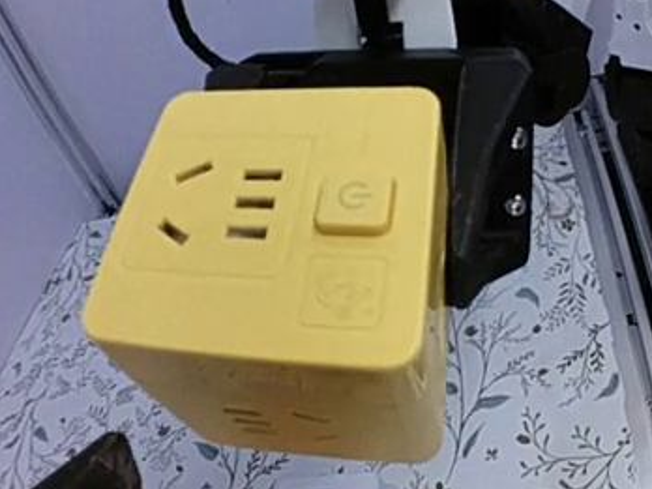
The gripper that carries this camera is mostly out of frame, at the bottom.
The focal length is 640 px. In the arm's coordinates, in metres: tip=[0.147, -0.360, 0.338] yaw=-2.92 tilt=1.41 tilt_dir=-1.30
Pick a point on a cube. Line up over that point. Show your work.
Cube: at (276, 255)
Going straight down, the gripper lands: below the picture
Offset right in the picture: about -0.015 m
Offset up in the picture: about 0.027 m
Picture right, in the arm's axes = (cos(yaw), sin(yaw)) = (cos(-2.92), sin(-2.92)) = (-0.976, -0.220)
Picture up, in the arm's axes = (-sin(yaw), cos(yaw)) = (0.220, -0.976)
Move = offset right * picture right + offset up * picture up = -0.015 * (-0.976, -0.220) + 0.027 * (0.220, -0.976) = (0.021, -0.023) m
Target = tip + move = (0.147, -0.360) + (0.021, -0.023) = (0.168, -0.383) m
Length of the move = sqrt(0.021^2 + (-0.023)^2) = 0.031 m
Lined up before moving (within 0.02 m)? 0.031 >= 0.02, so no
